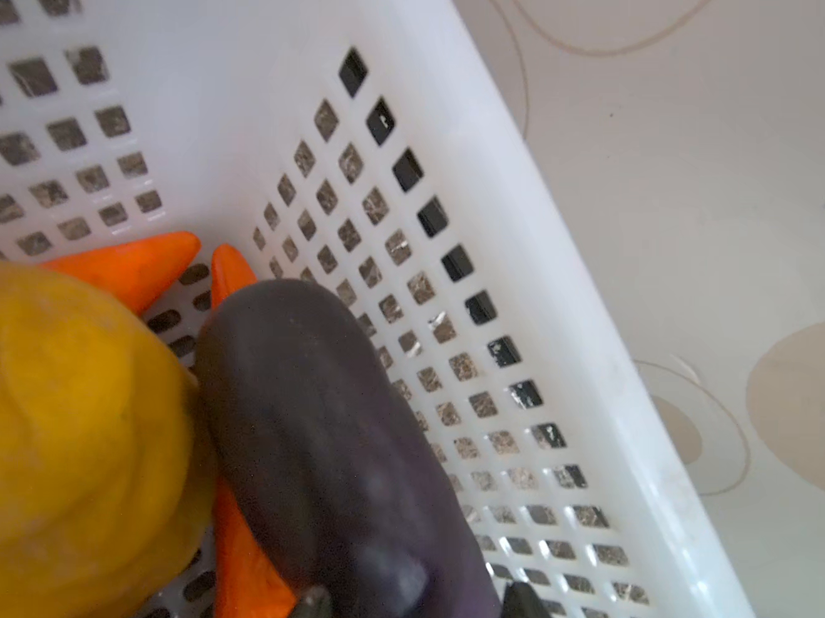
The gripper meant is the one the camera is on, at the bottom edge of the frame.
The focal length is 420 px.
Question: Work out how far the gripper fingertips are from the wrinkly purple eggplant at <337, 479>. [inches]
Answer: approximately 1.4 inches

